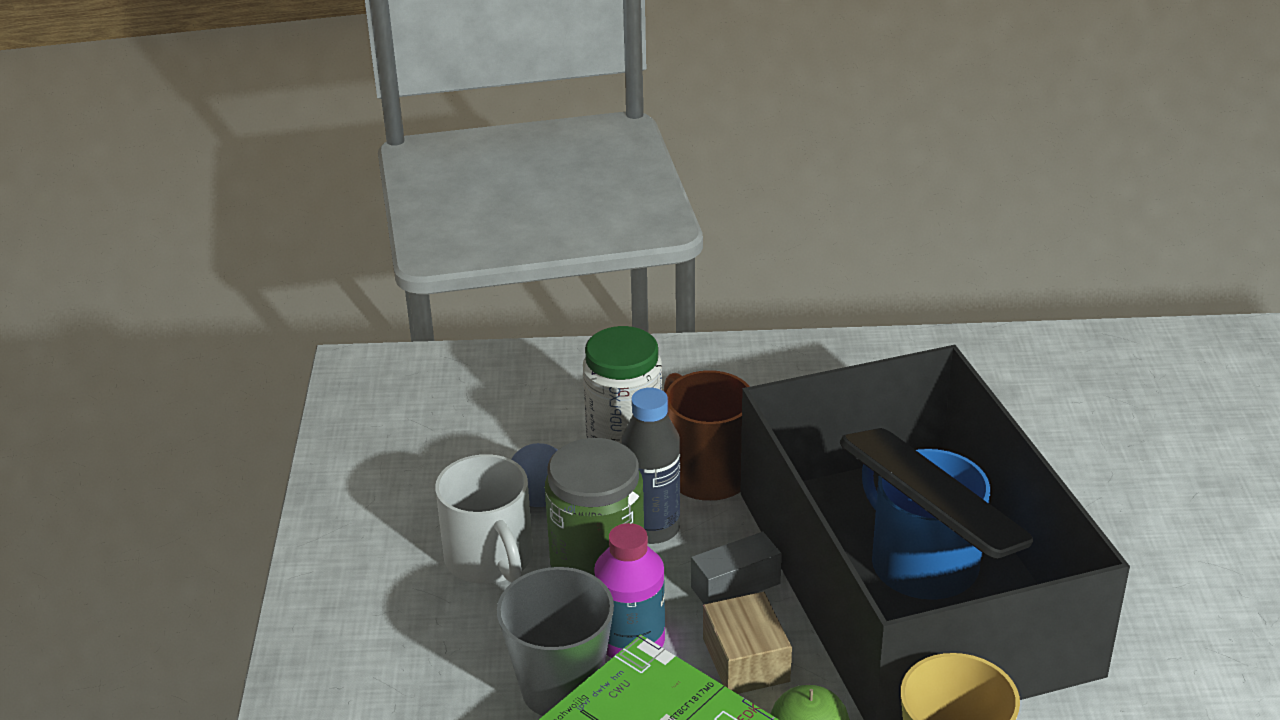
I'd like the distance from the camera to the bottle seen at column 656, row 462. 1.43 metres
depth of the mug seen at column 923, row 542 1.39 metres
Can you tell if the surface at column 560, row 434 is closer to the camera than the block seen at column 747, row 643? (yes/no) no
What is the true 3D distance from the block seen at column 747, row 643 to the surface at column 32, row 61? 3.15 metres
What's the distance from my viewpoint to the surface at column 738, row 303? 3.10 metres
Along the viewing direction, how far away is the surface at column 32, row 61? 3.95 metres
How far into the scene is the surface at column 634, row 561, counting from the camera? 1.33 metres
